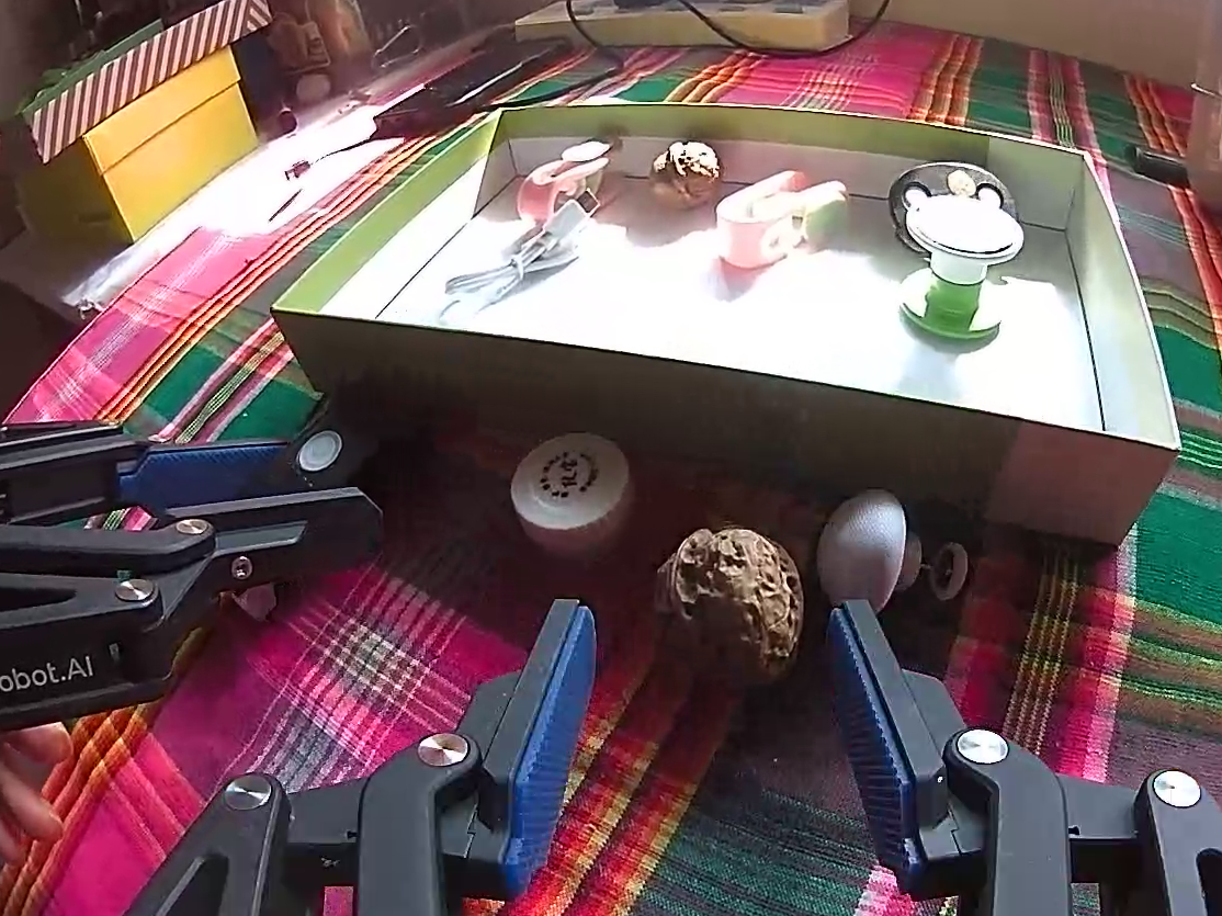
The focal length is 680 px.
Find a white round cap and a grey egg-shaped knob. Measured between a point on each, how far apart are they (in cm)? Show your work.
White round cap: pixel (573, 489), depth ≈ 14.3 cm
Grey egg-shaped knob: pixel (863, 544), depth ≈ 12.1 cm
Difference across the image ≈ 5.8 cm
Depth difference = 14.3 - 12.1 = 2.2 cm
Distance = √(difference across the image² + depth difference²) = √(5.8² + 2.2²) = 6.2 cm
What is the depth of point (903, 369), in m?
0.183
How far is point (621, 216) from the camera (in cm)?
24.8
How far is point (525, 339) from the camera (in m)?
0.150
